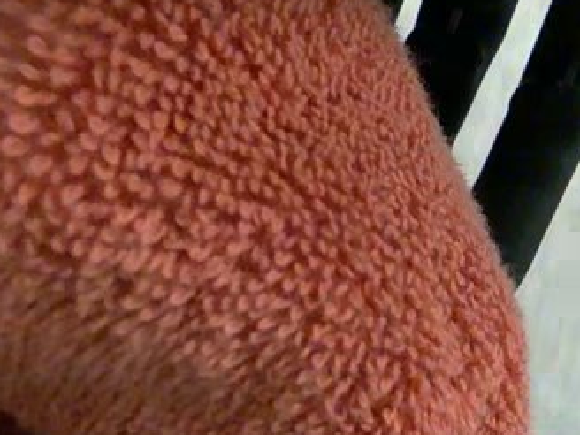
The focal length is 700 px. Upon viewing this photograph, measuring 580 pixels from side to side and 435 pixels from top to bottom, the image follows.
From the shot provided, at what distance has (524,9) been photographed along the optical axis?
0.579 metres

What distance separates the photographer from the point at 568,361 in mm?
458

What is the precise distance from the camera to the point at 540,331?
0.467 metres

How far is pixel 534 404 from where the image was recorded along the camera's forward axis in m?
0.460
